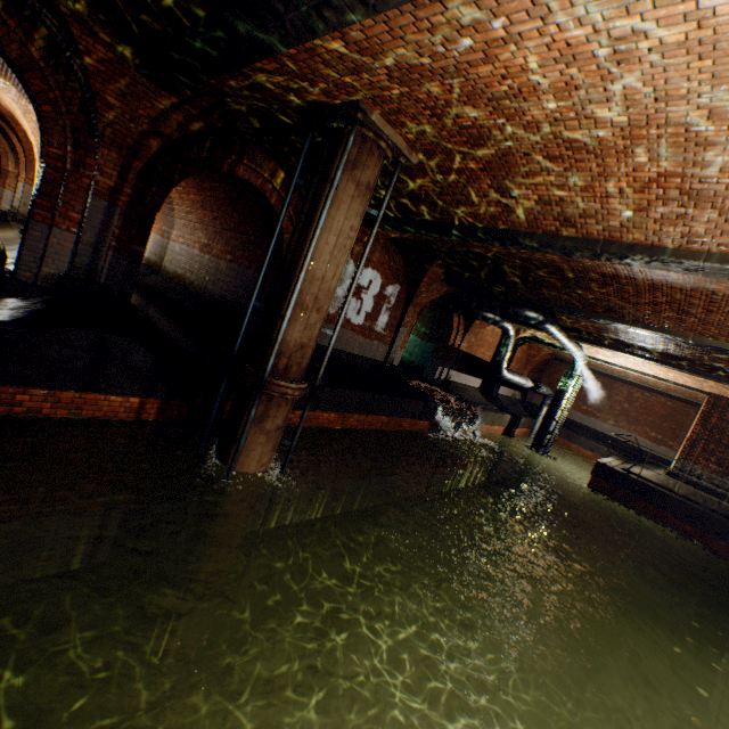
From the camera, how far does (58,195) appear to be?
21.5ft

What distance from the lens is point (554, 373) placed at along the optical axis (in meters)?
28.7

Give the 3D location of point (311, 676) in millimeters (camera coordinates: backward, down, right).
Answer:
(-7531, 6437, -1094)

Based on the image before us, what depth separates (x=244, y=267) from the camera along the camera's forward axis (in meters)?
12.7

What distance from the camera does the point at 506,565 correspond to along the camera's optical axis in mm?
14844

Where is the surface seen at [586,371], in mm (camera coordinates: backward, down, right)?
(-27281, 554, 16582)

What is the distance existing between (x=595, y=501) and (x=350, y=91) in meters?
17.5

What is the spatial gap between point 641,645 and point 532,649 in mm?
4958

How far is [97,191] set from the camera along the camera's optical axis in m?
6.68

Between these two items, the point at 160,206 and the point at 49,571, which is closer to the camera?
the point at 49,571

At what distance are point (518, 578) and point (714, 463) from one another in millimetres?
9472

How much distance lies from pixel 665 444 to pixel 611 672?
1828 centimetres

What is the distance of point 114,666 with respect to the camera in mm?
6160

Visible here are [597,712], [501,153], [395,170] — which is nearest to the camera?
[501,153]

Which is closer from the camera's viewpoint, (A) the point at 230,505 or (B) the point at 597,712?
(A) the point at 230,505

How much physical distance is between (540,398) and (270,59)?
29.6 m

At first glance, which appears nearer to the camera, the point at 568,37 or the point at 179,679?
the point at 568,37

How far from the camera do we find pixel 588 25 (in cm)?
277

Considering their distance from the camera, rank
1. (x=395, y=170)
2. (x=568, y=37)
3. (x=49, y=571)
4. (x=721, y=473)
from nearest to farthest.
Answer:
(x=568, y=37) → (x=395, y=170) → (x=49, y=571) → (x=721, y=473)

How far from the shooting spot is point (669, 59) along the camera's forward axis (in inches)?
114

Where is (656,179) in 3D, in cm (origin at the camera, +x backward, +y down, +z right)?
(-426, -216, 341)

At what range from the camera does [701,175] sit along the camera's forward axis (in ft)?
13.0

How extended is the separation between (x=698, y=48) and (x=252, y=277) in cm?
1142
